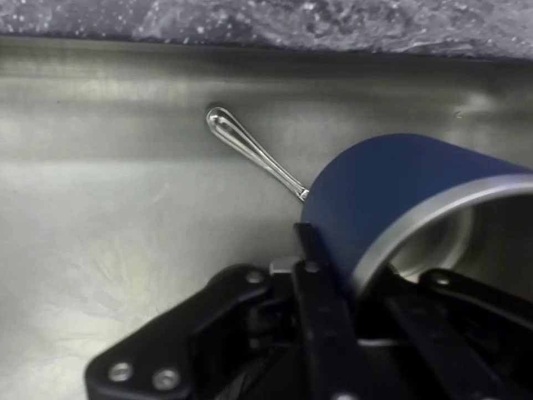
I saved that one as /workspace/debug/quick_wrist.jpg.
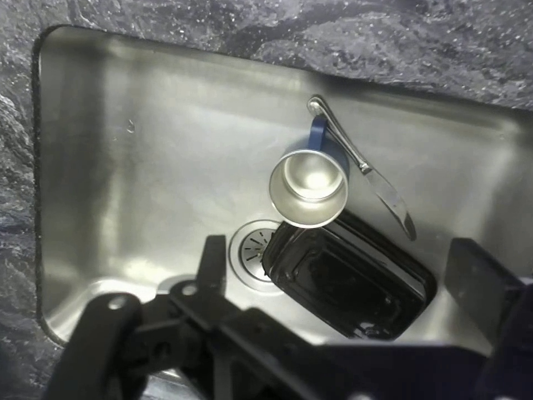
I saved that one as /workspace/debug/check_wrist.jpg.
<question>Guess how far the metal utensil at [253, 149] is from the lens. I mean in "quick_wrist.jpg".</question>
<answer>325 mm.</answer>
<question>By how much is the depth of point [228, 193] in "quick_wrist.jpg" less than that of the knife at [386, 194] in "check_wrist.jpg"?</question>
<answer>189 mm.</answer>
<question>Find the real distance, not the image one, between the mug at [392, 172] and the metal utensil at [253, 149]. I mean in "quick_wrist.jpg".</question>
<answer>195 mm.</answer>
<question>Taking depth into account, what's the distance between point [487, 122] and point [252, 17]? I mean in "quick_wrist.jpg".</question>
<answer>272 mm.</answer>
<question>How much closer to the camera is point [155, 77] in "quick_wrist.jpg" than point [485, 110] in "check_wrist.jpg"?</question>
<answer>177 mm.</answer>
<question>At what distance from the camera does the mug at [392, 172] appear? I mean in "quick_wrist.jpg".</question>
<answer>140 mm.</answer>
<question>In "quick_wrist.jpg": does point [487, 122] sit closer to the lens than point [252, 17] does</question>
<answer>Nope.</answer>
